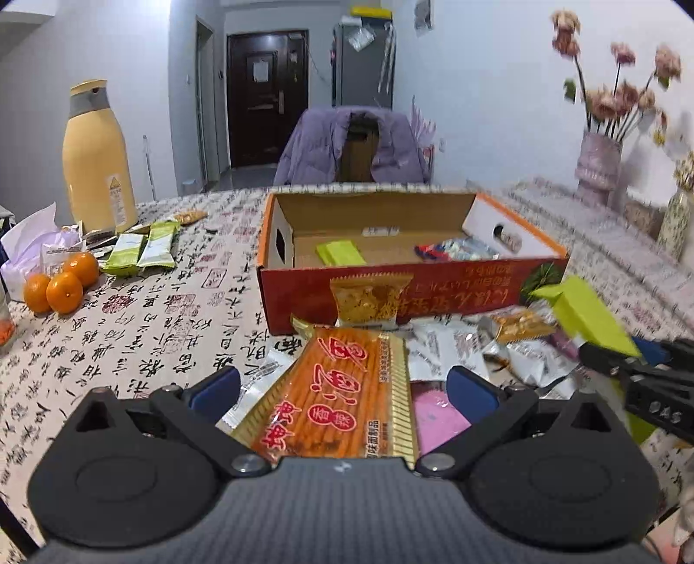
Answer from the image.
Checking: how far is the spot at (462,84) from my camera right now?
I'd estimate 58.5 in.

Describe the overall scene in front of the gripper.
A robot gripper with two dark rounded fingers faces a table covered by a patterned cloth and scattered with packaged snacks. An open cardboard box sits in the middle, with fruit and a tall flask to the left and flowers in a vase to the right. Behind the table are a chair with a jacket over it, pale walls and a dark door.

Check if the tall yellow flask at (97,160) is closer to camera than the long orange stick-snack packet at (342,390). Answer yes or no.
No.

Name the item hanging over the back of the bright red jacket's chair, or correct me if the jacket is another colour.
The jacket is purple, not red.

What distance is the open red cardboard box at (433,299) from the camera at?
I'd estimate 11.6 in.

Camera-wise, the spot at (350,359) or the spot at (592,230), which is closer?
The spot at (350,359).

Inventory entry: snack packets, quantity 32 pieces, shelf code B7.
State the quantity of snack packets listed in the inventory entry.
The listed quantity is 32 pieces.

